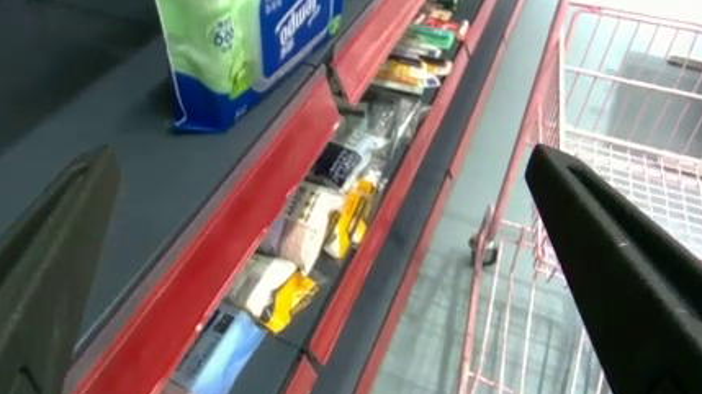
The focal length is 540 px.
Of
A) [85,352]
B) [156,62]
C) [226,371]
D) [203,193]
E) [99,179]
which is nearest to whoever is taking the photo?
[99,179]

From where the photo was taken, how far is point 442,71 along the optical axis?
3.887ft

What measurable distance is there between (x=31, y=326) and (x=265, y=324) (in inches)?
25.89

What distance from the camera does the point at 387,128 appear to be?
3.176ft

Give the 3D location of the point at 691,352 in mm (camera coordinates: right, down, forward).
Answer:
(47, 22, 82)

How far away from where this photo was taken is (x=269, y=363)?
2.259 ft

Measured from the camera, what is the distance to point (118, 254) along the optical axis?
271 millimetres

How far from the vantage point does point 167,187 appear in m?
0.30

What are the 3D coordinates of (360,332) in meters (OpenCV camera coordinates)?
(0.018, 0.288, 1.164)

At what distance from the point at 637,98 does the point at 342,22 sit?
6.462ft

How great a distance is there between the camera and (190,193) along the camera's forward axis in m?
0.30

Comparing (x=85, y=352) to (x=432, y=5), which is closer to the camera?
(x=85, y=352)

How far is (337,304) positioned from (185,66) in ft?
1.76

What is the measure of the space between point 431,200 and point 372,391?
51.3 cm

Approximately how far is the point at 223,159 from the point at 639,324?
26.4 cm

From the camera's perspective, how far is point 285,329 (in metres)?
0.73

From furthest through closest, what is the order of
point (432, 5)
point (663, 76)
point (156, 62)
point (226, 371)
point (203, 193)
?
1. point (663, 76)
2. point (432, 5)
3. point (226, 371)
4. point (156, 62)
5. point (203, 193)

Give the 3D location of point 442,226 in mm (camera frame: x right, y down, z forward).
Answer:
(251, 82, 1552)

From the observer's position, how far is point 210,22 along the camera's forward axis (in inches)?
11.40

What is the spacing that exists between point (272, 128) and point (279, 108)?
0.02m

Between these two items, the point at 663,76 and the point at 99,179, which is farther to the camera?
the point at 663,76

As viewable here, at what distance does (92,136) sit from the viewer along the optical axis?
34.2 centimetres
